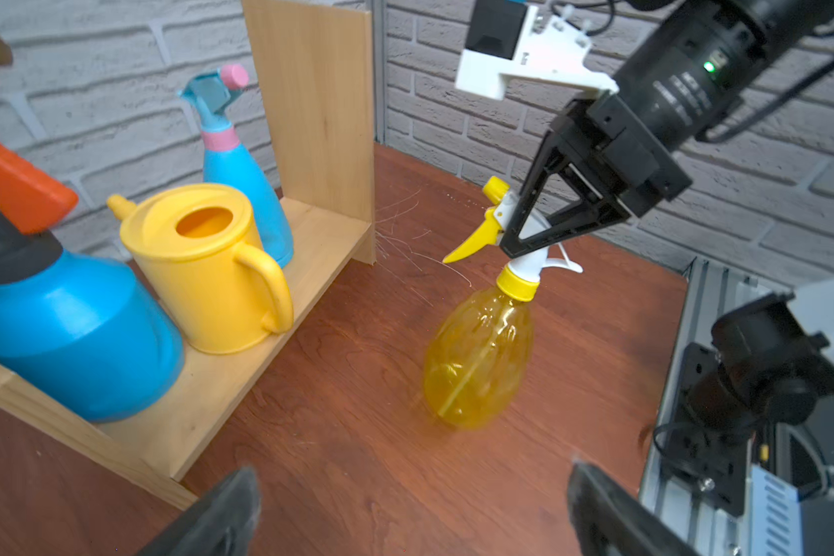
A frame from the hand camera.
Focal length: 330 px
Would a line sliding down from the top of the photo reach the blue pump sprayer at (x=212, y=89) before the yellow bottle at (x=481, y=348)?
Yes.

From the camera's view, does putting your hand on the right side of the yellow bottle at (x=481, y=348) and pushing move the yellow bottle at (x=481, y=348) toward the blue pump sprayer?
Yes.

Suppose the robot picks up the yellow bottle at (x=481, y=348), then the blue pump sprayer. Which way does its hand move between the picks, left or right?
Left.

